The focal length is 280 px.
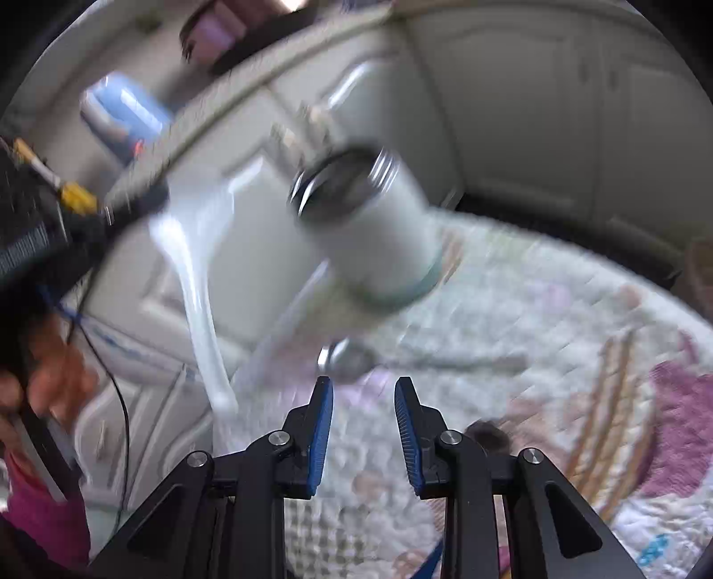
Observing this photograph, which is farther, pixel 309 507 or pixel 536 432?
pixel 309 507

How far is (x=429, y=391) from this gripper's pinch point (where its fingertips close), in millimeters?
97

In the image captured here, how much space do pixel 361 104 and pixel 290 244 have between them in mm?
333

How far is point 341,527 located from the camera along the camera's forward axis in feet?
0.590

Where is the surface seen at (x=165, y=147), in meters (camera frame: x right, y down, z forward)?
(-0.253, -0.221, 0.242)

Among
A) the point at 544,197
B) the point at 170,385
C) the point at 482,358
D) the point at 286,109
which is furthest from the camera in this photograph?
the point at 544,197

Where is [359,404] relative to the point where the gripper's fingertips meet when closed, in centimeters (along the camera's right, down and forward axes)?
(-0.1, 4.0, 10.0)

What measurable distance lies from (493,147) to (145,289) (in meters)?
0.902

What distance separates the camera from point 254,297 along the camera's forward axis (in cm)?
47.0

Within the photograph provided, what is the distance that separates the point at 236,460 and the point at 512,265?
9.62 inches

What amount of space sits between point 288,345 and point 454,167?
2.648 ft

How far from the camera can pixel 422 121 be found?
1.918ft

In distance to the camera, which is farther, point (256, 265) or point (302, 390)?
point (256, 265)

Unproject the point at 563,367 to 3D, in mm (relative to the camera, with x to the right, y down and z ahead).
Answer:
(153, 39, 162)

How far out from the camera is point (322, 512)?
193 mm

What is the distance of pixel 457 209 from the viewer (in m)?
0.897

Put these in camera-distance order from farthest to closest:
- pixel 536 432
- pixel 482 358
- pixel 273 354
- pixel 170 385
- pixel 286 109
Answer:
1. pixel 170 385
2. pixel 286 109
3. pixel 273 354
4. pixel 482 358
5. pixel 536 432

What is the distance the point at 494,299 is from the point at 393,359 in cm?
10.1

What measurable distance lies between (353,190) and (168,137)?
11.83 inches

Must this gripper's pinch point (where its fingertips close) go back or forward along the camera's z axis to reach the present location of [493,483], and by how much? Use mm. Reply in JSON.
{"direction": "back", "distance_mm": 67}

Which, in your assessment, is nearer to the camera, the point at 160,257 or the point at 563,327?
the point at 563,327

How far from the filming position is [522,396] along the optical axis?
0.170 meters

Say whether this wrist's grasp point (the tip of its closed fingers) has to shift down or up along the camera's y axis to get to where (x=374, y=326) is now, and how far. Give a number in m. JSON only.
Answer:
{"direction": "up", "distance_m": 0.027}

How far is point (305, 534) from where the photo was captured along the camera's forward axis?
0.610 feet

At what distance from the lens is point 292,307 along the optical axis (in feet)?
1.070

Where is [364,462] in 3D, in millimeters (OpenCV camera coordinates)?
(5, 119, 203)

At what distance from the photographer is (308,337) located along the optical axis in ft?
0.952
